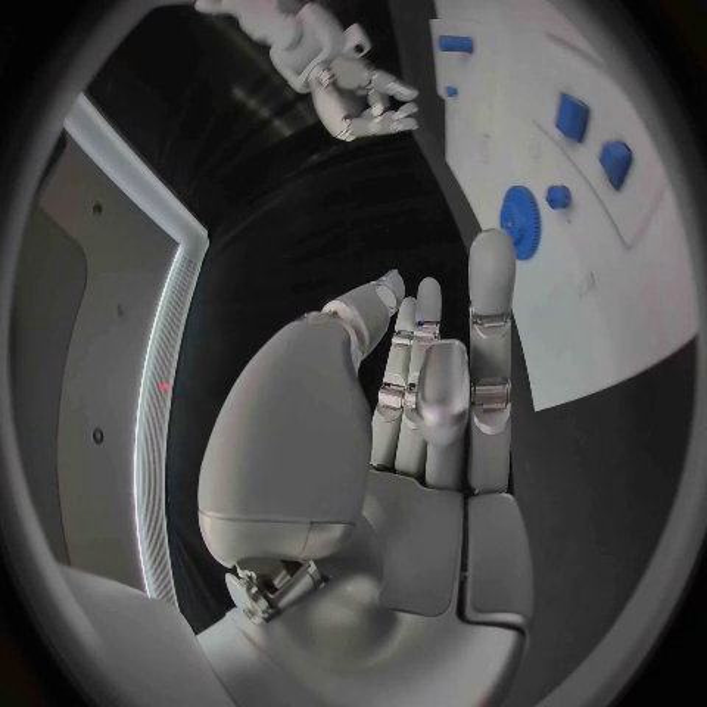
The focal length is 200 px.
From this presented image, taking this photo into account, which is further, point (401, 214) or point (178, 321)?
point (178, 321)

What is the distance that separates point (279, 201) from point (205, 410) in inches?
39.34

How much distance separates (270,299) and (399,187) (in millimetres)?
658

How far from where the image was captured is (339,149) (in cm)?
87.3

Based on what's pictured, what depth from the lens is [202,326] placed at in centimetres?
104.0

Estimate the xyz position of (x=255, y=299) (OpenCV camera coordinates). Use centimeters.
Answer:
(-46.6, -20.0, 84.3)

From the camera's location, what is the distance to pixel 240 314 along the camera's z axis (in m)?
0.87

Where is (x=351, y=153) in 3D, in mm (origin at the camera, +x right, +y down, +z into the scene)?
(-26, -843, 852)

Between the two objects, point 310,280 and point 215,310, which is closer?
point 310,280

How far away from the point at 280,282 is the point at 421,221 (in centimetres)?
59.7

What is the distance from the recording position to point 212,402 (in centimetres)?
79.5

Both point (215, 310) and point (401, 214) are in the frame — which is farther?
point (215, 310)

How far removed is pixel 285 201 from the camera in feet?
3.19

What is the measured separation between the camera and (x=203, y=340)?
3.215ft

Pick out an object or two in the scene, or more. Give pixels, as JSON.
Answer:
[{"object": "board", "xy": [589, 280]}]

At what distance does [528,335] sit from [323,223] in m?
0.83

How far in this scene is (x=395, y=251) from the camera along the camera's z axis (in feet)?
2.03

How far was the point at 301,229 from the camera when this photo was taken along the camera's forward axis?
85.0 cm
